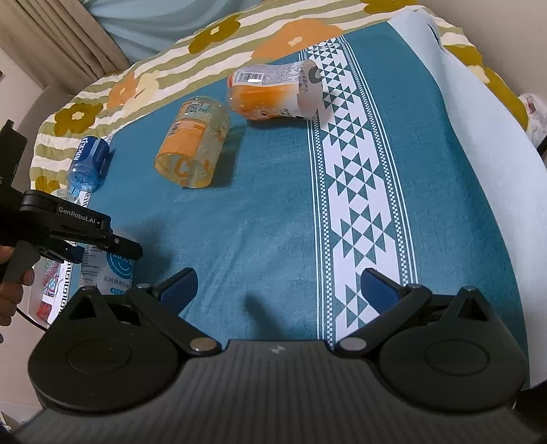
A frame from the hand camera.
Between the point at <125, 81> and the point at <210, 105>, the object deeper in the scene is the point at <125, 81>.
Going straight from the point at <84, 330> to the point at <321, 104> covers 0.26m.
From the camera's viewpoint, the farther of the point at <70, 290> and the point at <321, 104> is the point at <70, 290>.
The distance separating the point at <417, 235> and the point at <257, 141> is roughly 0.18m.
